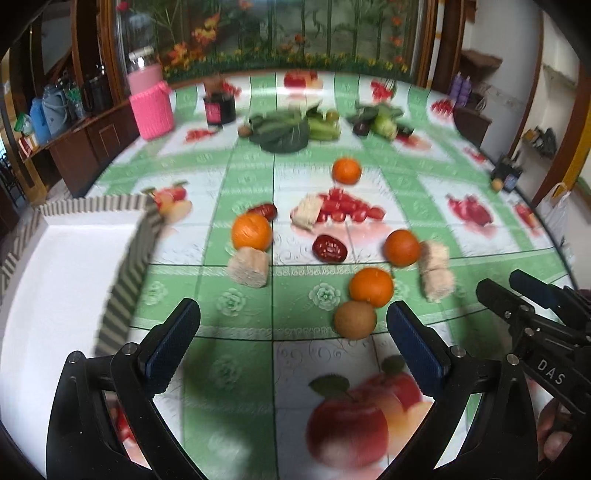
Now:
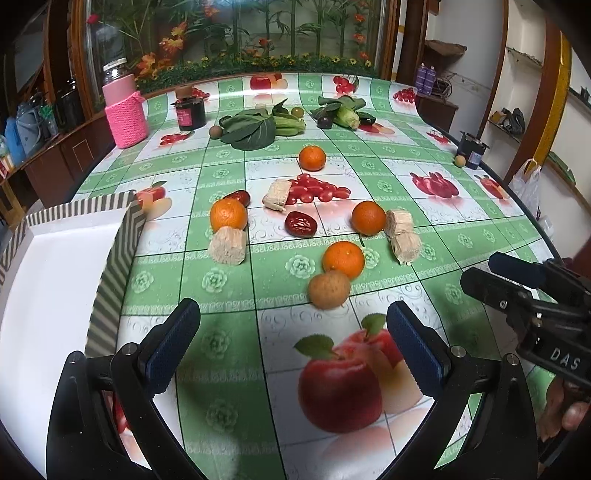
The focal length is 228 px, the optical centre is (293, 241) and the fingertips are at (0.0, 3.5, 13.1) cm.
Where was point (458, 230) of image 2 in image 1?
[489, 264]
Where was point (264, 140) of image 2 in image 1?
[296, 144]
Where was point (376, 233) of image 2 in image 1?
[408, 265]
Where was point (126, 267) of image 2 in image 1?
[138, 275]
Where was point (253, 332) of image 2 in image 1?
[267, 365]
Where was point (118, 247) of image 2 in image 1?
[131, 253]
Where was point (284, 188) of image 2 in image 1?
[315, 207]
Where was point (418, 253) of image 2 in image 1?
[448, 291]
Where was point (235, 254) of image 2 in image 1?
[256, 278]
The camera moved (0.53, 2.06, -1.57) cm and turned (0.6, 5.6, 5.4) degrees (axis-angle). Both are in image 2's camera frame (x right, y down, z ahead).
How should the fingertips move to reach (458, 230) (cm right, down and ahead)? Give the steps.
In image 1: (489, 264)
Lens distortion: too large to triangulate
Estimated depth ≈ 21.8 cm
Right of the camera ≈ 19.6 cm
Down from the camera ≈ -1.3 cm
From the fingertips = (right, down, depth) − fingertips = (19.6, -1.3, 21.8) − (0.0, 3.5, 13.1) = (19.6, -4.8, 8.7) cm
Between the fingers? no
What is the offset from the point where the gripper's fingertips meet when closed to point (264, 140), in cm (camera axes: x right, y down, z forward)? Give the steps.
In image 1: (296, 144)
Lens distortion: small
With the camera's turn undone = (296, 144) rotated by (-0.6, -5.6, -5.4) degrees = (265, 147)
Shift in y = 147 − 140 = 7 px, too small to triangulate
Estimated depth ≈ 30.8 cm
Right of the camera ≈ -4.2 cm
Down from the camera ≈ -14.8 cm
From the fingertips = (right, down, depth) − fingertips = (-4.2, -14.8, 30.8) − (0.0, 3.5, 13.1) = (-4.2, -18.3, 17.7) cm
Between the fingers? no
